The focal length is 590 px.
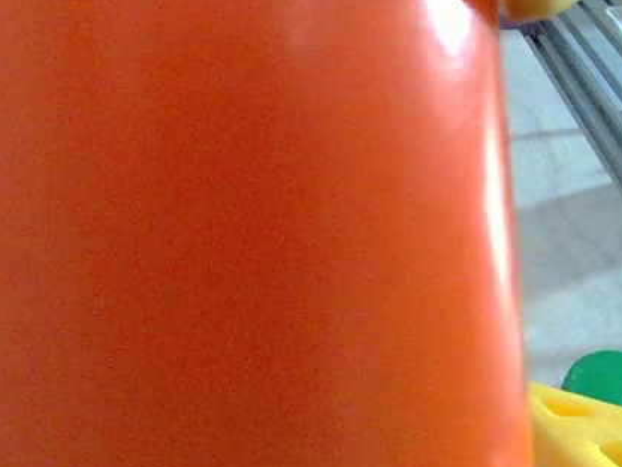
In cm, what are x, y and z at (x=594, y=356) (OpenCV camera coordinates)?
(10.3, 4.4, 22.2)

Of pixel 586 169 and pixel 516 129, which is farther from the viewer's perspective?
pixel 516 129

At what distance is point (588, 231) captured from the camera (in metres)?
0.413

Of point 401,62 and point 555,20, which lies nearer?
point 401,62

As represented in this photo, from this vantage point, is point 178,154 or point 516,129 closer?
point 178,154

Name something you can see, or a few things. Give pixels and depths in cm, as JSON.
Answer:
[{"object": "bottle", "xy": [193, 202], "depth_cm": 4.5}]

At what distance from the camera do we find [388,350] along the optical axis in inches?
1.98

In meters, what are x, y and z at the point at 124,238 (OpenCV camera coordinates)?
(-0.014, 0.000, 0.045)

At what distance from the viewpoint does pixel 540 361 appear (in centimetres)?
34.4

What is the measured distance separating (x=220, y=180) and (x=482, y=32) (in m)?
0.026

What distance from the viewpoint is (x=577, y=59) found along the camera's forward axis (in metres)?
0.578

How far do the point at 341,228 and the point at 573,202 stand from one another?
42.8cm

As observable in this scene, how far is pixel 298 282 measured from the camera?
48mm

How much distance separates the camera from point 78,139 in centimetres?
4.3

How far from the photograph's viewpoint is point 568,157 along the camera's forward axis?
0.469m

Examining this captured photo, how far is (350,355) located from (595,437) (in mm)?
40

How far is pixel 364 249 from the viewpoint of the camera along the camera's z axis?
0.049 m
